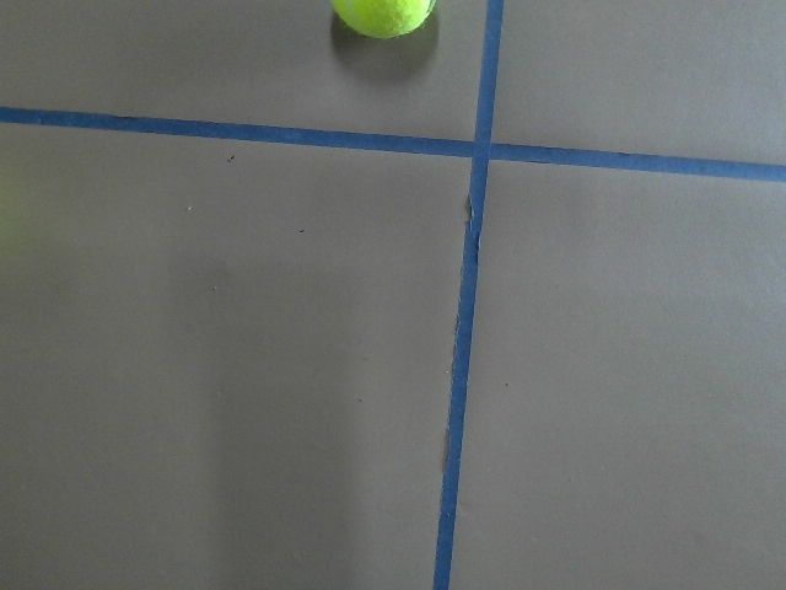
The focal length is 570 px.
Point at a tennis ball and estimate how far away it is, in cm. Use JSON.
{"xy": [381, 19], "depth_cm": 32.0}
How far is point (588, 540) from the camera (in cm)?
36.2
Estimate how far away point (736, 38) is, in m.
0.351
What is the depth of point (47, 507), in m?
0.375
